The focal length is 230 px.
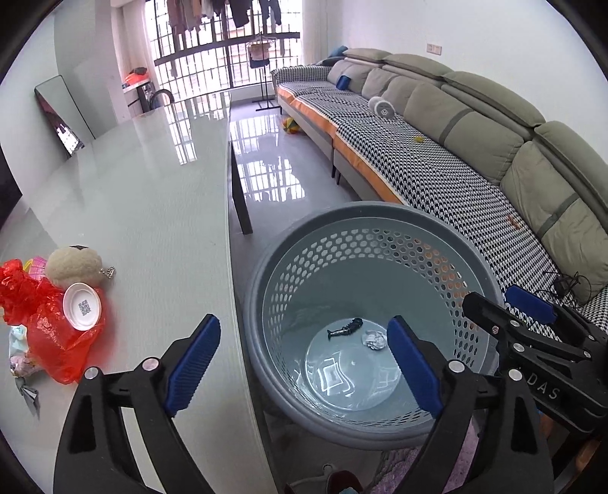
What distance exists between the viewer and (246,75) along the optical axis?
2.814 metres

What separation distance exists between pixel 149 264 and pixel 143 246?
1.22 inches

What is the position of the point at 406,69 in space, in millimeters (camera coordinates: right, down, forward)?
(806, -1464, 1288)

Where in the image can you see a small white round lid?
[82, 306]

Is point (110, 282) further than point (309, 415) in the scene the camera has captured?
Yes

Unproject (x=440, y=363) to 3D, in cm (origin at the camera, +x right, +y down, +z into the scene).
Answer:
(5.1, 4.1, 7.0)

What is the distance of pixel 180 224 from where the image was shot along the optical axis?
22.9cm

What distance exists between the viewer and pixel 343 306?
41.1 centimetres

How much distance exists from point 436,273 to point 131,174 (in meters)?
0.525

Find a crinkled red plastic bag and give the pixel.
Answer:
(49, 334)

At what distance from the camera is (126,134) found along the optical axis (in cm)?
52.0

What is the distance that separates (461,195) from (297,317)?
78.8 centimetres

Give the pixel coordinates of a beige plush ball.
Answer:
(74,264)

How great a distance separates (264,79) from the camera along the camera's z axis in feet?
9.353

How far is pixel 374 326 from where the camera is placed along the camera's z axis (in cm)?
43.2

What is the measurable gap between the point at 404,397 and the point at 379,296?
0.599ft

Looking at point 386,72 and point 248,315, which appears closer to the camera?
point 248,315

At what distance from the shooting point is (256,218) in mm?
1321

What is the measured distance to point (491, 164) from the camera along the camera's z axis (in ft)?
2.660

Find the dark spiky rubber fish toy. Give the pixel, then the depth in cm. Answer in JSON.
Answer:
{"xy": [345, 328], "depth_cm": 43.5}

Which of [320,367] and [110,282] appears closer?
[110,282]

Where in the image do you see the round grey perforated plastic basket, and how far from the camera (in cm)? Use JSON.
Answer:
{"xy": [426, 231], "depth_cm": 26.7}
